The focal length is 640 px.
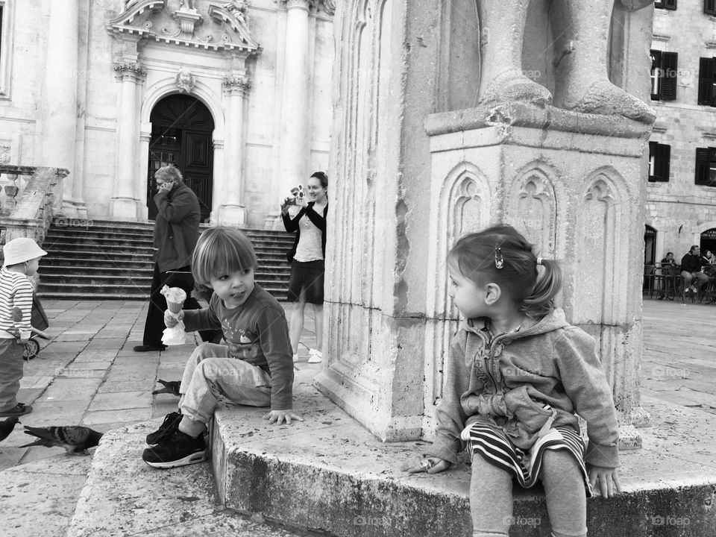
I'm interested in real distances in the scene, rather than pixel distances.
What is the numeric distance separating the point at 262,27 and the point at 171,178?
1266cm

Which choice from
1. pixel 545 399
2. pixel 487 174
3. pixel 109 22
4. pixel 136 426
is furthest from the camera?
pixel 109 22

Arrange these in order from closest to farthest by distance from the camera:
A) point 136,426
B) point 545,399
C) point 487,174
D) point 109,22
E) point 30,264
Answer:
point 545,399 < point 487,174 < point 136,426 < point 30,264 < point 109,22

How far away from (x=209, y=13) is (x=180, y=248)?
12609 mm

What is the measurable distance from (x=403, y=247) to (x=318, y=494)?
3.03ft

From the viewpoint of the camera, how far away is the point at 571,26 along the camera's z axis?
2512mm

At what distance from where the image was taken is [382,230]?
8.28ft

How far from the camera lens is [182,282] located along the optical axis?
5969 mm

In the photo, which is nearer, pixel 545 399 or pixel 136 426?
pixel 545 399

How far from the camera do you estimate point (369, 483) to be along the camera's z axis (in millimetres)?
1950

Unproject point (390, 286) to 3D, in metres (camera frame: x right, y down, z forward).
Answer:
(0.12, 0.07, 2.41)

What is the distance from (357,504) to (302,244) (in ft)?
11.5

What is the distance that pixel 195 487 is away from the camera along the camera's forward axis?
2.30 m

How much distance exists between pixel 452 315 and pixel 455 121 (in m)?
0.71

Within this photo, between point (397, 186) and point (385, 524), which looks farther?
point (397, 186)

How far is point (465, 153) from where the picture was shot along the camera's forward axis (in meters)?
2.29

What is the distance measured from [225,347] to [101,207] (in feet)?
47.7

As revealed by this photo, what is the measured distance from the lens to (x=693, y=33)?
23.9 m

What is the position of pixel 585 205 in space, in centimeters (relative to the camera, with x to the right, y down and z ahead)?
(84, -23, 234)

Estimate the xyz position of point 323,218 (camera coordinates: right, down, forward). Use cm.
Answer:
(-28, -40, 520)

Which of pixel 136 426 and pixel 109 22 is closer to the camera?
pixel 136 426

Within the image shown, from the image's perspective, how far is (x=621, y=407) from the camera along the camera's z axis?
2.43 meters

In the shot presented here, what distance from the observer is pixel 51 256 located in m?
12.7
